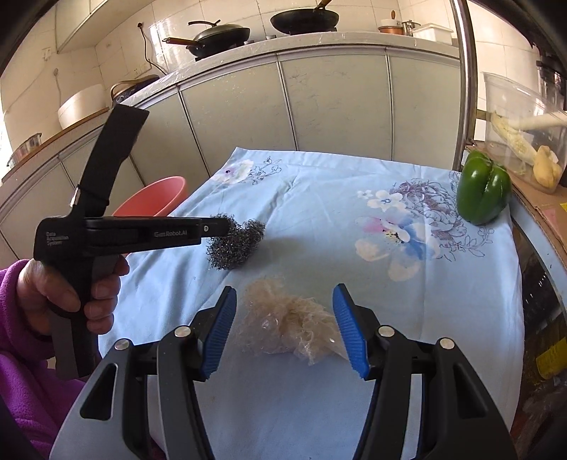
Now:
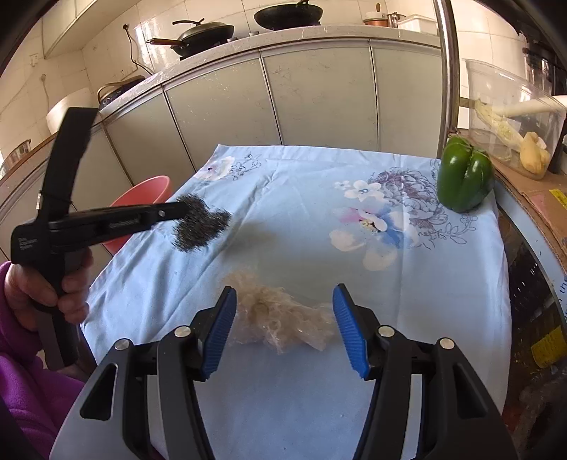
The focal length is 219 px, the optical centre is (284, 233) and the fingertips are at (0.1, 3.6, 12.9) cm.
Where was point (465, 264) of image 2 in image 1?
[483, 276]
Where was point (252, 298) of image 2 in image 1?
[284, 307]
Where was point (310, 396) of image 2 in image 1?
[338, 406]
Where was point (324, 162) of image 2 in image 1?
[346, 170]
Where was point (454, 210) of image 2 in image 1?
[472, 222]
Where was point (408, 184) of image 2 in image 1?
[428, 196]
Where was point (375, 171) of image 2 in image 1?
[396, 181]
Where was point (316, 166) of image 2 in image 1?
[337, 174]
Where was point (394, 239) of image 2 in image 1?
[417, 250]
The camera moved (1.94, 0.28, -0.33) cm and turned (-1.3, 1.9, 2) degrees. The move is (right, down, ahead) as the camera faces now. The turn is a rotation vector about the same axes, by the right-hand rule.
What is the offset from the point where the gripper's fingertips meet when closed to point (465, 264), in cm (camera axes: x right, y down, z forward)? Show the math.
Match in image 1: (483, 276)
Lens distortion: too large to triangulate
Depth ≈ 16.2 cm
Right of the camera ≈ 18.2 cm
Down from the camera ≈ 3.1 cm
Offset = (right, down, depth) − fingertips = (18.2, 3.1, 16.2) − (0.1, 3.6, 12.9) = (18.1, -0.5, 3.3) cm
Is that point where the fingertips would close? no
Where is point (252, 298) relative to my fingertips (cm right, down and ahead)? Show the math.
Match in image 1: (284, 307)
Lens distortion: small
Without the rotation = (284, 307) rotated by (1.3, -1.9, -2) degrees = (279, 302)
Parallax in x = 279 − 252 = 27 px
Pixels from centre = 279 − 284 = -5 px
Depth = (focal length × move right − pixels from centre × move ahead) / parallax = (219 × 1.94 − (-5) × (-0.33)) / 27 = (424.86 − 1.65) / 27 = 423.21 / 27 = 15.7 cm
Right of the camera ≈ -2.4 cm
Down from the camera ≈ 4.8 cm
Offset = (right, down, depth) − fingertips = (-2.4, 4.8, 15.7) − (0.1, 3.6, 12.9) = (-2.5, 1.2, 2.8) cm
Is that point where the fingertips would close? no
